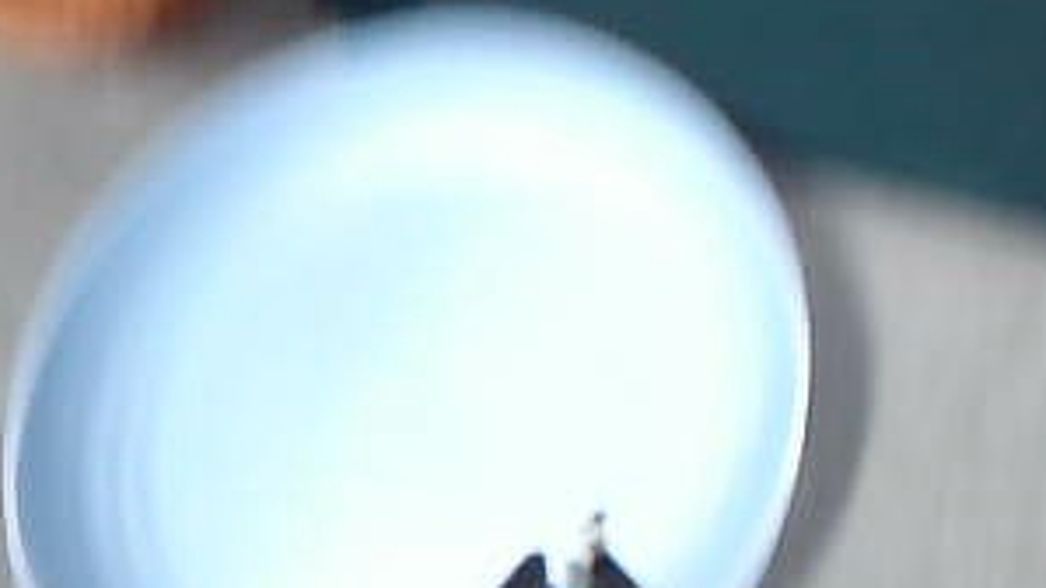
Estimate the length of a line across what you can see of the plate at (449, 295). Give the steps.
Actual size ≈ 20.3 cm
Edges: (7, 528), (791, 239)
Size in the image = √((791 − 7)² + (528 − 239)²) = 836 px
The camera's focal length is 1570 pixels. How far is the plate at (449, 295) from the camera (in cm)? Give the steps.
Distance = focal length × actual size / size in the image = 1570 × 20.3 / 836 = 38.1 cm
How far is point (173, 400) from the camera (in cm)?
41.6
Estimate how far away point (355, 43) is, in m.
0.445
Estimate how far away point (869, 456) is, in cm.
36.0
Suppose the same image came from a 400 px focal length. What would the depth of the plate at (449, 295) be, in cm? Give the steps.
Distance = focal length × actual size / size in the image = 400 × 20.3 / 836 = 9.7 cm
